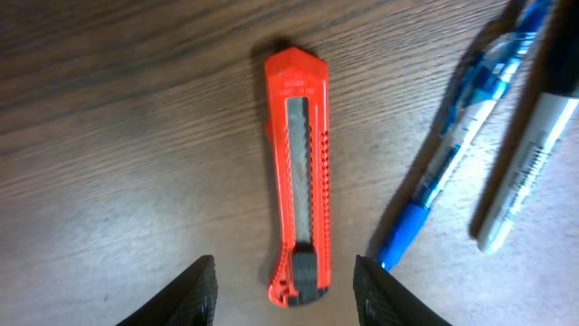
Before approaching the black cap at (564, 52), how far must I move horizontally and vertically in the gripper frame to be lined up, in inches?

To center the black cap at (564, 52) on the tool axis, the gripper moves 4.1 in to the right and 2.5 in up.

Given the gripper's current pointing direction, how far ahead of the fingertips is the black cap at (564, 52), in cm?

The along-axis distance from the fingertips to the black cap at (564, 52) works out to 4.6 cm.

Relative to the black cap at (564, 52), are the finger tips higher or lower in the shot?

The finger tips are lower in the shot.

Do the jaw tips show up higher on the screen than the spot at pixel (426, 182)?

No.

